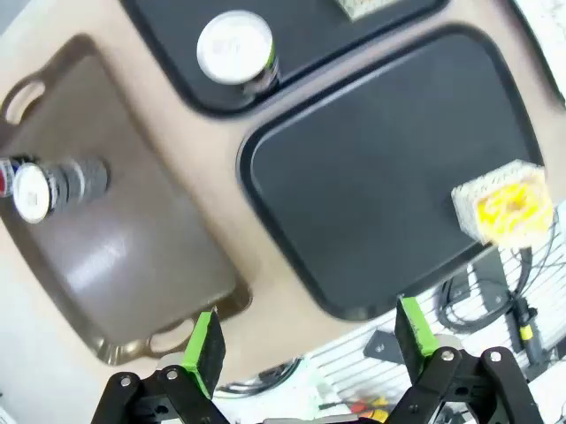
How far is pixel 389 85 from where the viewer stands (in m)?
0.303

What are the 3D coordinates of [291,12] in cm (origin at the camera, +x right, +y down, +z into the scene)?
(0.2, -22.4, 28.0)

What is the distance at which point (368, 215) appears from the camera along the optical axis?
348 millimetres

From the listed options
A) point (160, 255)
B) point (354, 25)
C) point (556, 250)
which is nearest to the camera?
point (354, 25)

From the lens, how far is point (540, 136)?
31.4cm

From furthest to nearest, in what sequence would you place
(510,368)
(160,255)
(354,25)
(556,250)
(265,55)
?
(556,250) > (160,255) > (354,25) > (265,55) > (510,368)

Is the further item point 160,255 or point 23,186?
point 160,255

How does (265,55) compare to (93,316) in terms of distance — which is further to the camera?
(93,316)

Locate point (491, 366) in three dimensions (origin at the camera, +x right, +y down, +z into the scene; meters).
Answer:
(0.064, 0.044, 0.080)

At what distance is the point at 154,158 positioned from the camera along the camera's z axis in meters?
0.328

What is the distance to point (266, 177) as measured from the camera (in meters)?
0.336

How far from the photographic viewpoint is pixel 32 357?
0.451m

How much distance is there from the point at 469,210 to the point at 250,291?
10.12 inches

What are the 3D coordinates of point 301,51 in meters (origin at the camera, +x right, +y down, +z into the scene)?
(0.012, -0.181, 0.293)

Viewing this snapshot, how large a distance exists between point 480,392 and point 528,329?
0.676 metres

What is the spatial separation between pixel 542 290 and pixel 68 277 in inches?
35.79

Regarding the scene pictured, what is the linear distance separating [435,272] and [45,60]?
576 mm

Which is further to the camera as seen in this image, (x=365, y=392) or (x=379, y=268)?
(x=365, y=392)

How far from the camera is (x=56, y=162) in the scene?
0.328 metres

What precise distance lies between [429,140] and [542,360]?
2.303ft

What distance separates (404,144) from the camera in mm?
323

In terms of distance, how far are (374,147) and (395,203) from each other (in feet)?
0.224

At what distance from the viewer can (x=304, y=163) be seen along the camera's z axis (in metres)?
0.331
